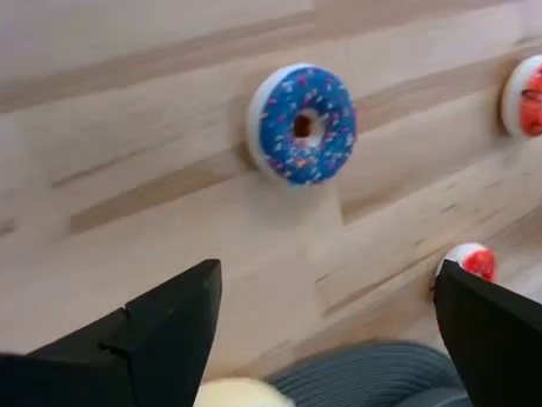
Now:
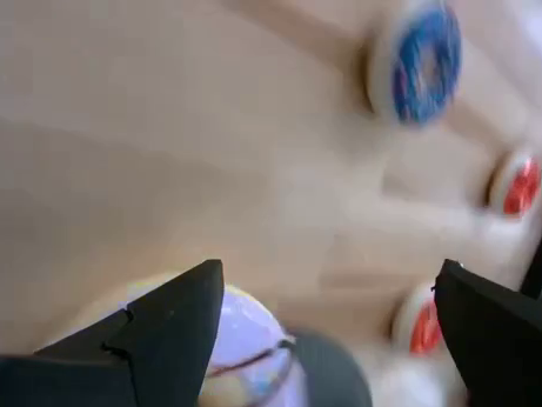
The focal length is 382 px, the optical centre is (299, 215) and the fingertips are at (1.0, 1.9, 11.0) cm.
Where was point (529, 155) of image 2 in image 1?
[541, 55]
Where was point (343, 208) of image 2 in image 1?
[310, 259]
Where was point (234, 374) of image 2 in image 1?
out of view
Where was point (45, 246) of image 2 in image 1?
out of view
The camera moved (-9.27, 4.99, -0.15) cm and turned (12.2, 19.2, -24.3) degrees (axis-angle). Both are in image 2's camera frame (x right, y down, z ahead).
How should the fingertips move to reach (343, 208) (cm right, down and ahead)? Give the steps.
In image 1: (310, 259)
Lens distortion: small
With the camera's turn undone = (310, 259) rotated by (-12.2, -19.2, 24.3) degrees = (139, 320)
Disparity in x = 139 - 343 = -204 px
Pixels from centre = 139 - 299 = -160 px
Depth = (focal length * move right - pixels from centre * move ahead) / disparity = (382 * (-9.27) - (-160) * (-0.15)) / (-204) = (-3541.14 - 24) / (-204) = -3565.14 / (-204) = 17.5 cm
Right of the camera = (x - centre x) * depth / focal length = (343 - 299) * 17.5 / 382 = 2.0 cm
Down from the camera = (y - centre y) * depth / focal length = (208 - 215) * 17.5 / 382 = -0.3 cm
Offset = (right, down, depth) - fingertips = (2.0, -0.3, 17.5) - (1.0, 1.9, 11.0) = (1.0, -2.2, 6.5) cm
Between the fingers? no
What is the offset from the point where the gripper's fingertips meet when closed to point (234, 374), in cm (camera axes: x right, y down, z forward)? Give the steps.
In image 1: out of view, so can't triangulate
Estimated depth ~ 11.3 cm
Right of the camera = (x - centre x) * depth / focal length = (234 - 299) * 11.3 / 382 = -1.9 cm
Down from the camera = (y - centre y) * depth / focal length = (374 - 215) * 11.3 / 382 = 4.7 cm
Offset = (right, down, depth) - fingertips = (-1.9, 4.7, 11.3) - (1.0, 1.9, 11.0) = (-2.9, 2.8, 0.3) cm
Between the fingers? no
